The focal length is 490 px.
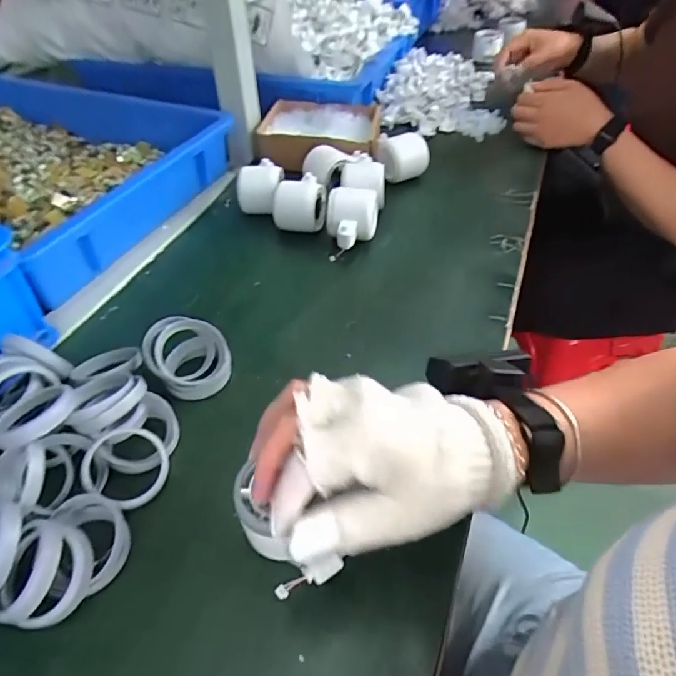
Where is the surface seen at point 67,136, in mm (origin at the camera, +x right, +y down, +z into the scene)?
(-451, -336, 810)

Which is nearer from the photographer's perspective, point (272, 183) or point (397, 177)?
point (272, 183)

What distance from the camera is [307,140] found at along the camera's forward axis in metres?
0.696

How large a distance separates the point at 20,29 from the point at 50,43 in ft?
0.188

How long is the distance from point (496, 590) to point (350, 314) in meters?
0.292

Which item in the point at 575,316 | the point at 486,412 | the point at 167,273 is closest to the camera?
the point at 486,412

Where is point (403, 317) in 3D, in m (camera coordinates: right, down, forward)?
(0.068, -0.021, 0.503)

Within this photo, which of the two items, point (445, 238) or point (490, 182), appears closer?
point (445, 238)

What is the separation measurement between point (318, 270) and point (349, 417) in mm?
321

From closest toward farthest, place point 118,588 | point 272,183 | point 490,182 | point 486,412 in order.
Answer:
point 486,412 < point 118,588 < point 272,183 < point 490,182

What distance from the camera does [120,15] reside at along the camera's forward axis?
0.814 metres

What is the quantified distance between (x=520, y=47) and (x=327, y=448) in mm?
927

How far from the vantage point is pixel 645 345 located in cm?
98.1

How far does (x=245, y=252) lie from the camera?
58.6 cm

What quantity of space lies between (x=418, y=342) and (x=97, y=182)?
500 millimetres

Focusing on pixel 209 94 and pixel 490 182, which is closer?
pixel 490 182

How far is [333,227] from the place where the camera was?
0.572 metres

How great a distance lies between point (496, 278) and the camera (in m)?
0.538

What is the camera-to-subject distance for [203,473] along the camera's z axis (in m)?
0.378

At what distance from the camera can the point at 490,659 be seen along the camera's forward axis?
0.388 meters

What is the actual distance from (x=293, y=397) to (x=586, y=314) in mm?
697

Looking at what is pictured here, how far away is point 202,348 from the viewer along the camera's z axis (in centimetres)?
46.2

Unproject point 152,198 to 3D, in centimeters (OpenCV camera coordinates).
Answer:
(-23.1, -17.3, 60.4)
